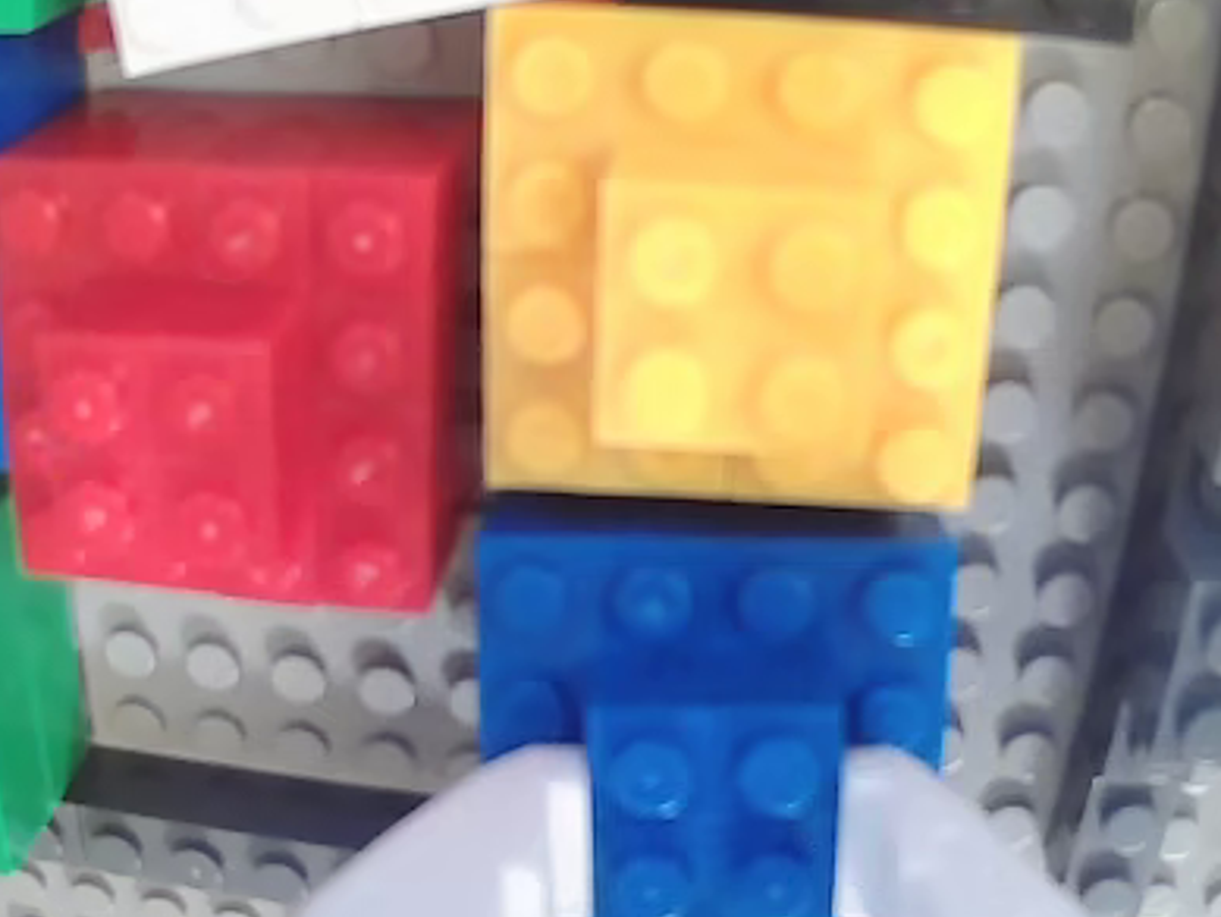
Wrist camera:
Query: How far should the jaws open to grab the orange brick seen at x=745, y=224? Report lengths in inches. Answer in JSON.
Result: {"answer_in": 1.3}
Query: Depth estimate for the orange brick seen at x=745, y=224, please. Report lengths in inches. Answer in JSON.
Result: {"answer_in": 4.0}
